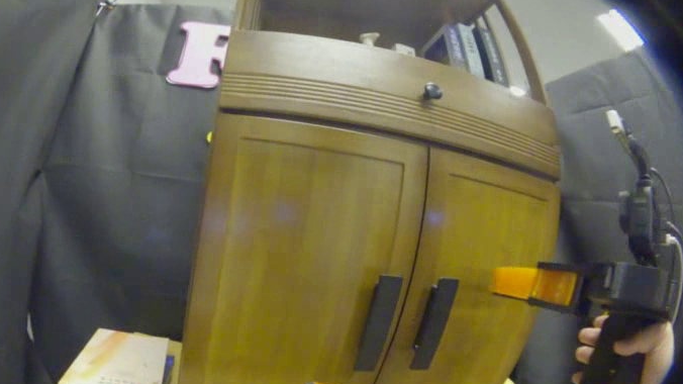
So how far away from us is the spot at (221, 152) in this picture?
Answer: 15.4 in
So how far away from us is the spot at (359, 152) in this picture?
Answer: 17.2 in
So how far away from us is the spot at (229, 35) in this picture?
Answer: 16.5 in
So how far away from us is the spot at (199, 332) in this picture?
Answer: 14.5 in
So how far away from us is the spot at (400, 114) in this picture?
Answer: 18.0 in
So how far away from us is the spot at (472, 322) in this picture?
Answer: 18.1 in
